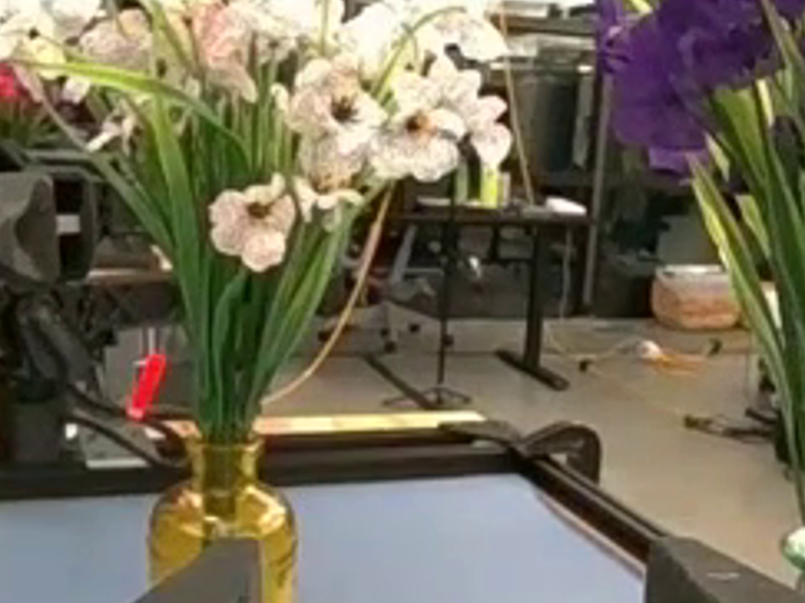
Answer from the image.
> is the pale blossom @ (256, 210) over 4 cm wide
no
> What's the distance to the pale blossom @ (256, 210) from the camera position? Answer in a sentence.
The pale blossom @ (256, 210) appears at a camera distance of 37.5 cm.
